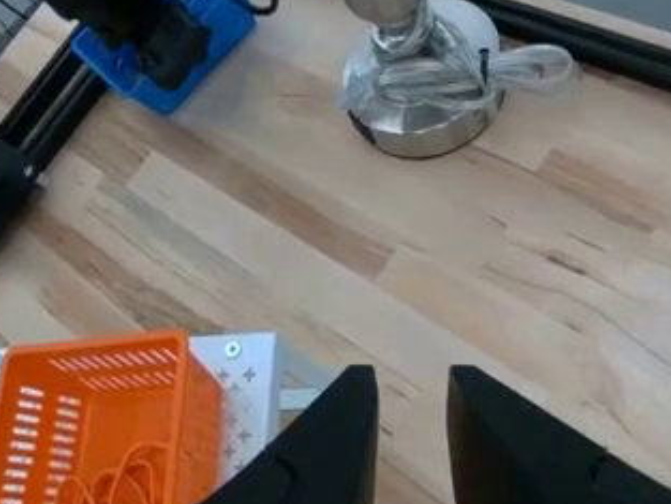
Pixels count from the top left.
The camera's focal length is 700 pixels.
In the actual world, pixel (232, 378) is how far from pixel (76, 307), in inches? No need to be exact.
12 inches
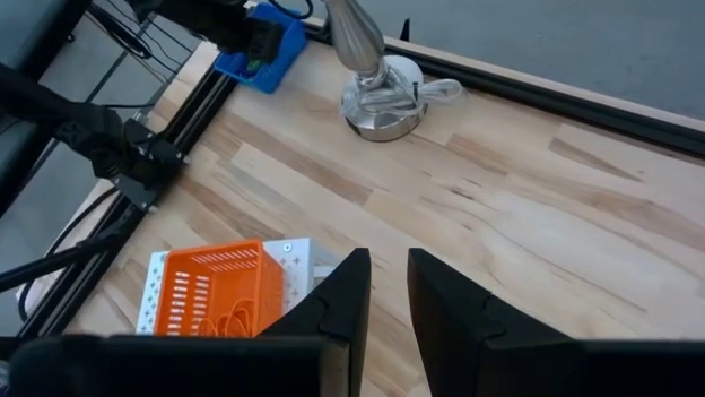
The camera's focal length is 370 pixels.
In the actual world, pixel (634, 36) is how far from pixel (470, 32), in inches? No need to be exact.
24 inches
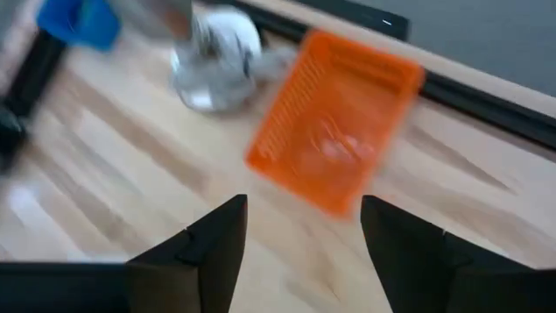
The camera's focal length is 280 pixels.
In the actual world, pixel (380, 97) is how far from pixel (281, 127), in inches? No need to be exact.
4 inches
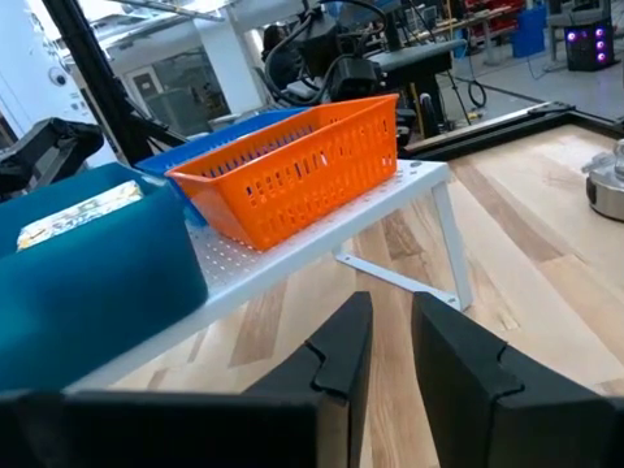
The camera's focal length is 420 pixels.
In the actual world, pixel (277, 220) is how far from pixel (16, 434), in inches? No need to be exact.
9 inches
